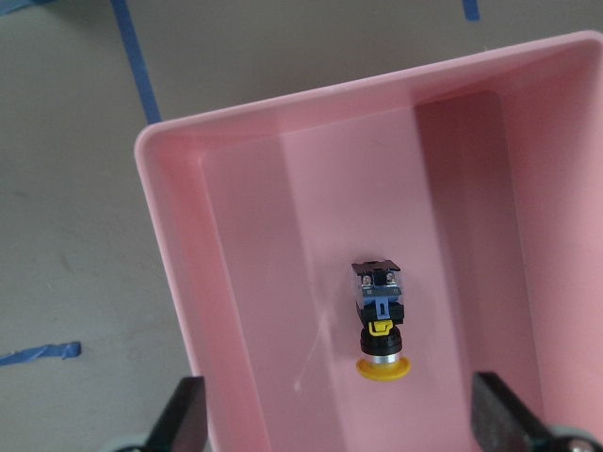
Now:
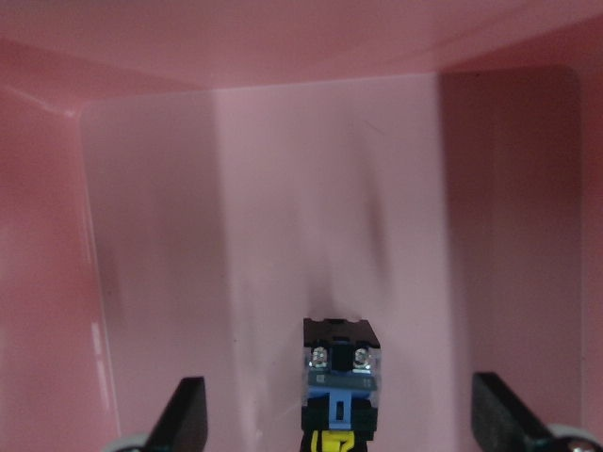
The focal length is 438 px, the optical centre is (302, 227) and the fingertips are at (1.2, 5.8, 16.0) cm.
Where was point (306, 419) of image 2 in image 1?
[364, 316]
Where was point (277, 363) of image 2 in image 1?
[338, 293]
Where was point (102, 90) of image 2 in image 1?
[215, 145]
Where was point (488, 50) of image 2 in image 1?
[441, 93]
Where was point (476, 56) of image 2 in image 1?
[435, 96]
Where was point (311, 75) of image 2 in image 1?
[337, 118]
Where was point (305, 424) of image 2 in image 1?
[364, 319]
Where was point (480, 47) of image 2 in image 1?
[436, 93]
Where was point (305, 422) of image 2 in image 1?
[363, 318]
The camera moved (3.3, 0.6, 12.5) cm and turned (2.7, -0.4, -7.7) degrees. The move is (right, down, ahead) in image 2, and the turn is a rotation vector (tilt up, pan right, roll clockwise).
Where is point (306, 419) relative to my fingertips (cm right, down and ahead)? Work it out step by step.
In image 1: (364, 316)
Lens distortion: small
With the camera's turn undone = (364, 316) rotated by (-2.7, 0.4, 7.7) degrees = (354, 346)
Shift in y = 346 - 419 = -73 px
Pixels from centre = 346 - 227 = 119 px
Depth = (focal length × move down - pixels from centre × move ahead) / shift = (438 × 0.6 - 119 × 12.5) / (-73) = (262.8 - 1487.5) / (-73) = -1224.7 / (-73) = 16.8 cm
Right of the camera = (x - centre x) × depth / focal length = (306 - 302) × 16.8 / 438 = 0.2 cm
Down from the camera = (y - centre y) × depth / focal length = (419 - 227) × 16.8 / 438 = 7.4 cm
From the fingertips = (right, down, depth) - fingertips = (0.2, 7.4, 16.8) - (1.2, 5.8, 16.0) = (-1.0, 1.6, 0.8) cm
Between the fingers? maybe
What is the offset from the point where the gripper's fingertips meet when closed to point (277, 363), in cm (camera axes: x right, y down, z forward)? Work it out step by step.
In image 1: (338, 293)
Lens distortion: small
With the camera's turn undone = (338, 293) rotated by (-2.7, 0.4, 7.7) degrees = (331, 319)
Shift in x = 331 - 277 = 54 px
Pixels from centre = 331 - 302 = 29 px
Depth = (focal length × move right - pixels from centre × move ahead) / shift = (438 × 3.3 - 29 × 12.5) / 54 = (1445.4 - 362.5) / 54 = 1082.9 / 54 = 20.1 cm
Right of the camera = (x - centre x) × depth / focal length = (277 - 302) × 20.1 / 438 = -1.1 cm
Down from the camera = (y - centre y) × depth / focal length = (363 - 227) × 20.1 / 438 = 6.2 cm
From the fingertips = (right, down, depth) - fingertips = (-1.1, 6.2, 20.1) - (1.2, 5.8, 16.0) = (-2.3, 0.4, 4.1) cm
Between the fingers? no
